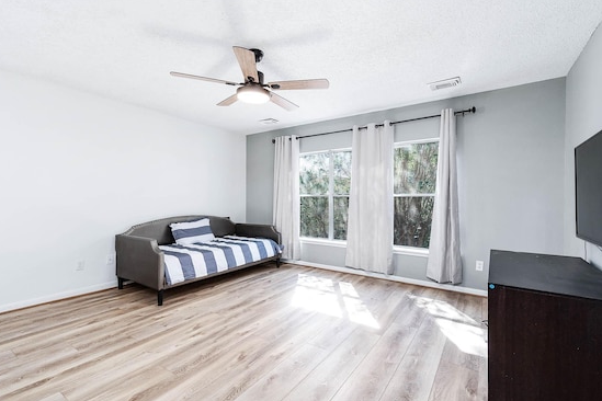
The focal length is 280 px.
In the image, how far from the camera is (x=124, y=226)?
3.93m

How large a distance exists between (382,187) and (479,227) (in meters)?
1.31

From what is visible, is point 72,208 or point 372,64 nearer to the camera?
point 372,64

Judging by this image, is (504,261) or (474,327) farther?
(474,327)

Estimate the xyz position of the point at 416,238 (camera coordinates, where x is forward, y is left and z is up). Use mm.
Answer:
(4081, -1654, -542)

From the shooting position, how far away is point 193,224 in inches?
180

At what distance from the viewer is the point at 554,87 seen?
3118 millimetres

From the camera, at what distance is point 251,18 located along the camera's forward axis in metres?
2.06

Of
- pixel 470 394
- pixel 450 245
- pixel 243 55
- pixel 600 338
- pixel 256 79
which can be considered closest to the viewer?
pixel 600 338

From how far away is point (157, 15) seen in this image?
2051 mm

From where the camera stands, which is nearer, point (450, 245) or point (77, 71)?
point (77, 71)

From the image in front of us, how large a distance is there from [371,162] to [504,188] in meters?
1.68

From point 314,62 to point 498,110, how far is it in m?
2.36

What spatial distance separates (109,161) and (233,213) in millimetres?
2340

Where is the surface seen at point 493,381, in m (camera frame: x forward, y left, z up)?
(1.57, -1.07, -1.00)

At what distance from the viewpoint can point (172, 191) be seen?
14.9 ft

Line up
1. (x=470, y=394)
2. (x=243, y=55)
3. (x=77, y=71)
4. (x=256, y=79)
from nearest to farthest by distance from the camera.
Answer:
(x=470, y=394) → (x=243, y=55) → (x=256, y=79) → (x=77, y=71)

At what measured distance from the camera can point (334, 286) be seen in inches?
151

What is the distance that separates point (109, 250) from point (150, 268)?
3.32 ft

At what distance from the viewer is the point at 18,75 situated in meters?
3.02

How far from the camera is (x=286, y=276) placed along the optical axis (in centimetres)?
432

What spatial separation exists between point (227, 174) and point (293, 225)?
166cm

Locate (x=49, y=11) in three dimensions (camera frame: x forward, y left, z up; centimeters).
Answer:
(200, 179, 135)
